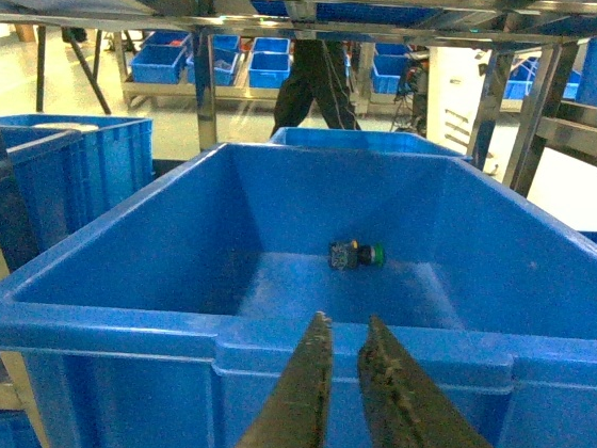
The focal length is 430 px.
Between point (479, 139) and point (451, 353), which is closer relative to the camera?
point (451, 353)

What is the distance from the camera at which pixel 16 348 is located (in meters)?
0.18

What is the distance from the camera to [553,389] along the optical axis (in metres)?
0.19

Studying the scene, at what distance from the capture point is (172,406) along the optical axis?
7.82 inches

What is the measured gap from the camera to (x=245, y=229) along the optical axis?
66.4 centimetres

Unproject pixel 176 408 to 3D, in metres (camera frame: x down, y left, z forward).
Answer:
(0.086, 0.057, 0.199)

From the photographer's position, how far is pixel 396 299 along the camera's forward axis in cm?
56.0

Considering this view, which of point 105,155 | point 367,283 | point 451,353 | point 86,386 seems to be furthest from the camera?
point 105,155

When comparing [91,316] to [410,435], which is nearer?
[410,435]

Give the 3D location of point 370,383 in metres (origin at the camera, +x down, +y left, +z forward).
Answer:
(0.032, -0.014, 0.085)

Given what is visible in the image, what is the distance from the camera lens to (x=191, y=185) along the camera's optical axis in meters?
0.46

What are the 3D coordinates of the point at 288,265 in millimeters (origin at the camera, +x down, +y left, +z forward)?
(61, 15, 638)

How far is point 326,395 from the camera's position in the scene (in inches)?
2.96

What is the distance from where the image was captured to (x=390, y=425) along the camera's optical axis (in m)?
0.07

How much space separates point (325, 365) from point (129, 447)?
0.18m

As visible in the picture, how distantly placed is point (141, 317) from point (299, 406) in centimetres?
13.8

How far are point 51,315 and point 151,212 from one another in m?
0.18

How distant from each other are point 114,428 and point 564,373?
205 mm

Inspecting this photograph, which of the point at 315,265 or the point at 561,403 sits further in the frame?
the point at 315,265

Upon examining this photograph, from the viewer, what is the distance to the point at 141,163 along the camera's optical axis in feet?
3.22

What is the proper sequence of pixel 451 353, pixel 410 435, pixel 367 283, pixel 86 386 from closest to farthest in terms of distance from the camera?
pixel 410 435 < pixel 451 353 < pixel 86 386 < pixel 367 283

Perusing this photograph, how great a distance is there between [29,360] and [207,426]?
0.286 feet

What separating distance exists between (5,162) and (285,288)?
349 mm
